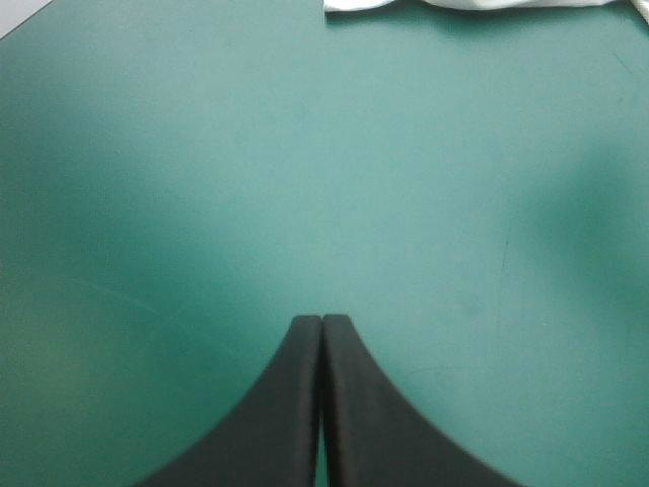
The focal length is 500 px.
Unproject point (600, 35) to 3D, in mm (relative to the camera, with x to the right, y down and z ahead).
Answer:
(218, -143, 394)

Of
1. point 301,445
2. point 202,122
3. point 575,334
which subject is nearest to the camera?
point 301,445

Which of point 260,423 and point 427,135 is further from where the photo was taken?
point 427,135

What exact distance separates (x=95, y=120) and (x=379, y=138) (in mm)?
241

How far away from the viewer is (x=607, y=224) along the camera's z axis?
0.346 m

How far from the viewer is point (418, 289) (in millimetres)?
347

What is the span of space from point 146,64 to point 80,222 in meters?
0.149

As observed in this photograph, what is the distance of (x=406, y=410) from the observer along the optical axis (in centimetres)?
7.8

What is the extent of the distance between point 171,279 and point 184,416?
0.096 metres

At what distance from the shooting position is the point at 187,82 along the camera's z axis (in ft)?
1.411

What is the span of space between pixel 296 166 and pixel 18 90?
26.7 centimetres

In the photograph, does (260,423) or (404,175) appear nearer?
(260,423)

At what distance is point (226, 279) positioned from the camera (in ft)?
1.210

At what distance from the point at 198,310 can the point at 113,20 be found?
285mm

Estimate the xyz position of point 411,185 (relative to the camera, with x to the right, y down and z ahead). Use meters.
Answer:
(0.068, -0.025, 0.374)

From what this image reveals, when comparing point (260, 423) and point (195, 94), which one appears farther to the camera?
point (195, 94)

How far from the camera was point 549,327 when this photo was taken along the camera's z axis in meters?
0.329

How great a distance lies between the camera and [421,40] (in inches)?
16.29

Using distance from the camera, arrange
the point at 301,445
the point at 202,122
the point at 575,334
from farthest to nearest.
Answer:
the point at 202,122 → the point at 575,334 → the point at 301,445

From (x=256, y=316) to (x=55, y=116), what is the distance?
25.4cm

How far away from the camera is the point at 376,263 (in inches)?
14.08

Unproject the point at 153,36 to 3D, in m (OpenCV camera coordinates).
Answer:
(-0.149, -0.163, 0.451)

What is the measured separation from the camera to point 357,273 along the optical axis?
357mm
